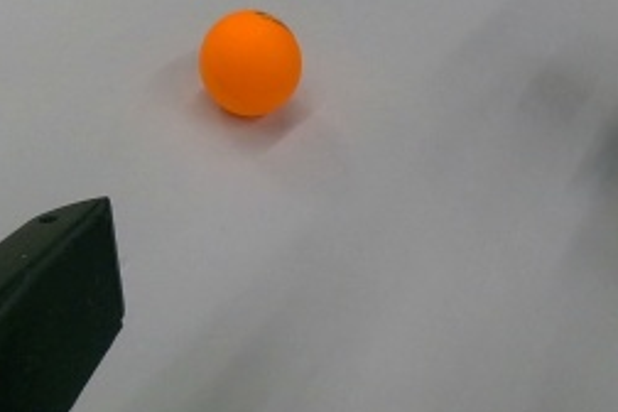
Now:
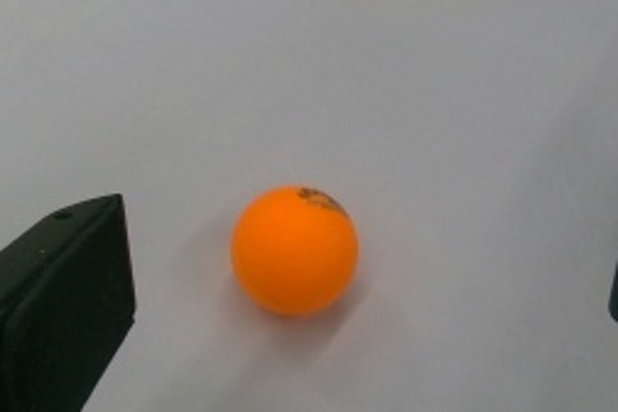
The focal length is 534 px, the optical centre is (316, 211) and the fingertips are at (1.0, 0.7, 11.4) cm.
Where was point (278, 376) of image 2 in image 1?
[234, 162]
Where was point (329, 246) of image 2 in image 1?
[278, 56]
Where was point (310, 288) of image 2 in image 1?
[260, 86]
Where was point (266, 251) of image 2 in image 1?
[227, 61]
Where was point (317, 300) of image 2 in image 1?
[266, 103]
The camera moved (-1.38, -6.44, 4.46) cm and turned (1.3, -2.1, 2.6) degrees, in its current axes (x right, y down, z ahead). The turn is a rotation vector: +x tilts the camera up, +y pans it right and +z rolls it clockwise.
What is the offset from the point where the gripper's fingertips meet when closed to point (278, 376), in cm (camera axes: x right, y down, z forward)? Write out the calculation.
Match in image 1: (234, 162)
Lens distortion: small
Without the rotation = (234, 162) rotated by (-1.3, 2.1, -2.6) degrees = (252, 178)
Parallax in y = 178 − 376 = -198 px
Pixels from centre = 178 − 211 = -33 px
Depth = (focal length × move down − pixels from centre × move ahead) / parallax = (534 × (-6.44) − (-33) × 4.46) / (-198) = (-3438.96 − (-147.18)) / (-198) = -3291.78 / (-198) = 16.6 cm
Right of the camera = (x − centre x) × depth / focal length = (278 − 316) × 16.6 / 534 = -1.2 cm
Down from the camera = (y − centre y) × depth / focal length = (376 − 211) × 16.6 / 534 = 5.1 cm
Offset = (right, down, depth) − fingertips = (-1.2, 5.1, 16.6) − (1.0, 0.7, 11.4) = (-2.2, 4.4, 5.2) cm
If I closed now, would that point be between the fingertips? no
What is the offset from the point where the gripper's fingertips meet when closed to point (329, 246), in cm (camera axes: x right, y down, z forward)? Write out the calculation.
Match in image 1: (278, 56)
Lens distortion: small
Without the rotation = (278, 56) rotated by (-1.3, 2.1, -2.6) degrees = (291, 71)
Parallax in y = 71 − 246 = -175 px
Pixels from centre = 71 − 211 = -140 px
Depth = (focal length × move down − pixels from centre × move ahead) / parallax = (534 × (-6.44) − (-140) × 4.46) / (-175) = (-3438.96 − (-624.4)) / (-175) = -2814.56 / (-175) = 16.1 cm
Right of the camera = (x − centre x) × depth / focal length = (329 − 316) × 16.1 / 534 = 0.4 cm
Down from the camera = (y − centre y) × depth / focal length = (246 − 211) × 16.1 / 534 = 1.1 cm
Offset = (right, down, depth) − fingertips = (0.4, 1.1, 16.1) − (1.0, 0.7, 11.4) = (-0.6, 0.4, 4.7) cm
If I closed now, would that point be between the fingertips? no
